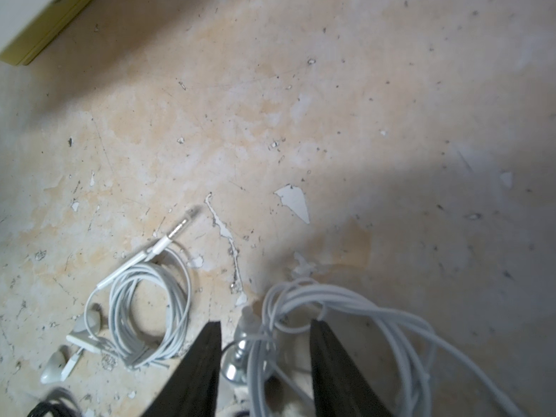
Q1. by how far is the silvery plug at pixel (236, 367) above or below the gripper axis in the wrist cam image
Measure in centimeters.
A1. 2.6 centimeters down

Q2. If the gripper were to line up with the silvery plug at pixel (236, 367), would it shift left or right?
A2. left

Q3. Please report the distance between the lens and the silvery plug at pixel (236, 367). Measure in centimeters.
A3. 11.0 centimeters

